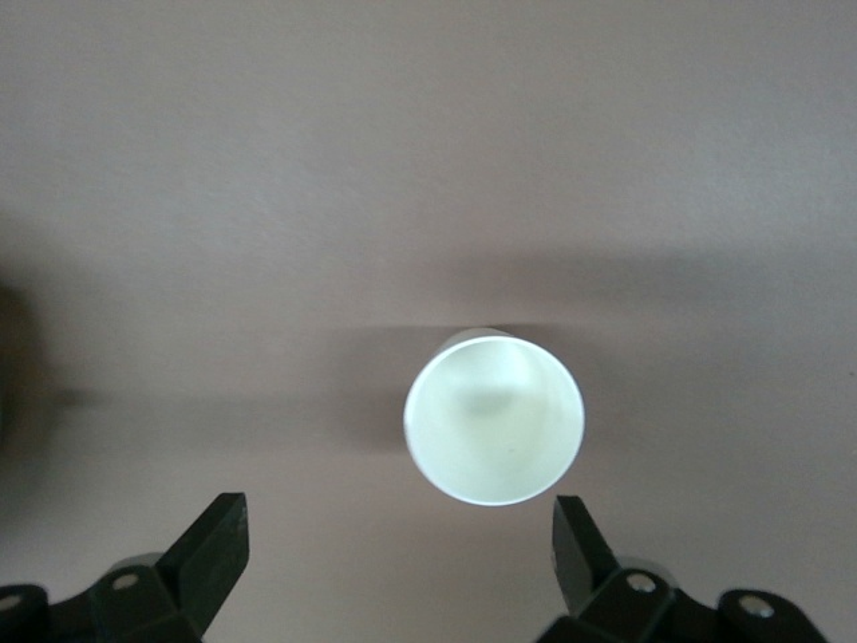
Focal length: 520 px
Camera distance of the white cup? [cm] 30.7 centimeters
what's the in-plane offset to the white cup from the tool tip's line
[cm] Right: 4.7 centimeters, up: 0.4 centimeters
